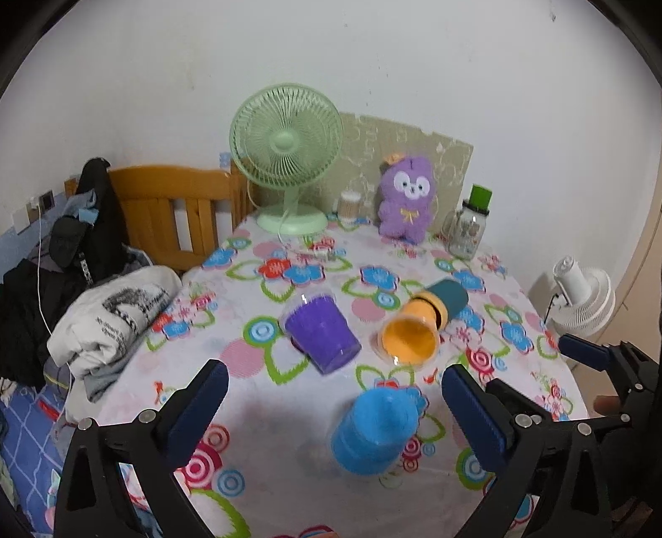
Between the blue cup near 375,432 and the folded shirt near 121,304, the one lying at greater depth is the folded shirt.
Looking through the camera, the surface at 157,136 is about 59.1 cm away.
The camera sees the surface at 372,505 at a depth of 15.5 cm.
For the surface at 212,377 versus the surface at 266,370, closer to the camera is the surface at 212,377.
